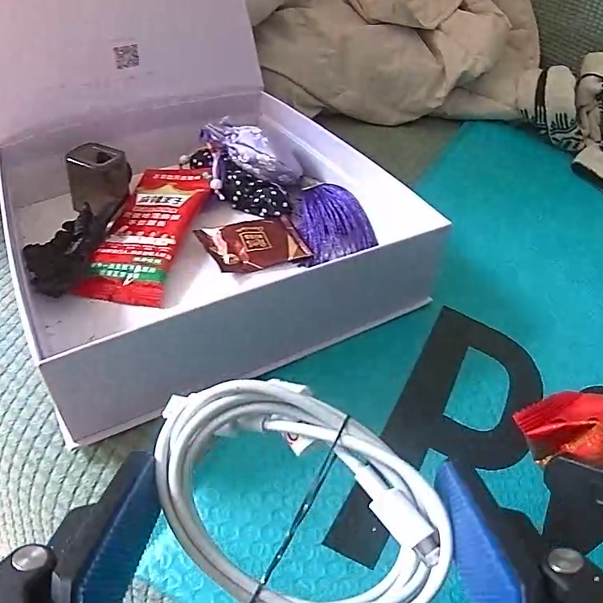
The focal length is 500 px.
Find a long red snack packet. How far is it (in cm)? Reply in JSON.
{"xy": [129, 265], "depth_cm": 33.7}
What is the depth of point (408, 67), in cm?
56.0
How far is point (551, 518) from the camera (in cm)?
25.2
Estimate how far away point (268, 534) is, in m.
0.235
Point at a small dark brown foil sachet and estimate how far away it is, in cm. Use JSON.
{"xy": [241, 247], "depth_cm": 36.4}
